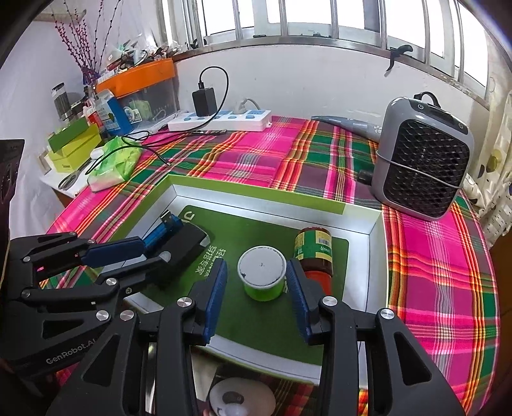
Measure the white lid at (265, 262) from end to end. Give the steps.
Actual span ≈ 3.3 cm
Opposite edges: (245, 283), (278, 250)
Apparent span = √((278 − 245)² + (283 − 250)²) = 47 px
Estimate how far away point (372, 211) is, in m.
0.154
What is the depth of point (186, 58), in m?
0.481
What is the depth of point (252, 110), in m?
0.401
